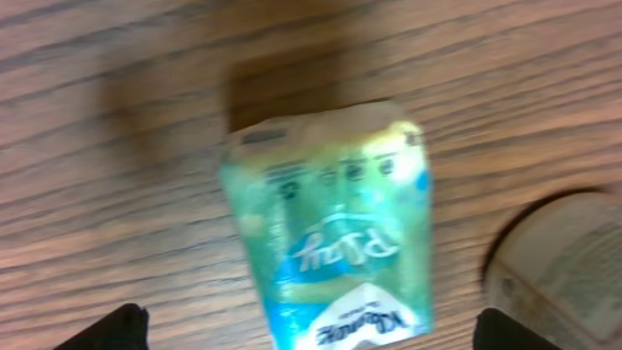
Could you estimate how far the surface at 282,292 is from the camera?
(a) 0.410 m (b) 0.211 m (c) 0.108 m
(c) 0.108 m
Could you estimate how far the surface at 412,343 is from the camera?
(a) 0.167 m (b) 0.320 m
(a) 0.167 m
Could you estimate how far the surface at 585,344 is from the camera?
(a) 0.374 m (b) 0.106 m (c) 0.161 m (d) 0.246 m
(b) 0.106 m
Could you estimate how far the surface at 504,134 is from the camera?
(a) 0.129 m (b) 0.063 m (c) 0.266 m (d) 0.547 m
(a) 0.129 m
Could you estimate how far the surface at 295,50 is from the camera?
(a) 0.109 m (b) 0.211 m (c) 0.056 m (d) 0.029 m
(a) 0.109 m
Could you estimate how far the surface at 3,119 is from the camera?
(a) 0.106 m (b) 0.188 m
(a) 0.106 m
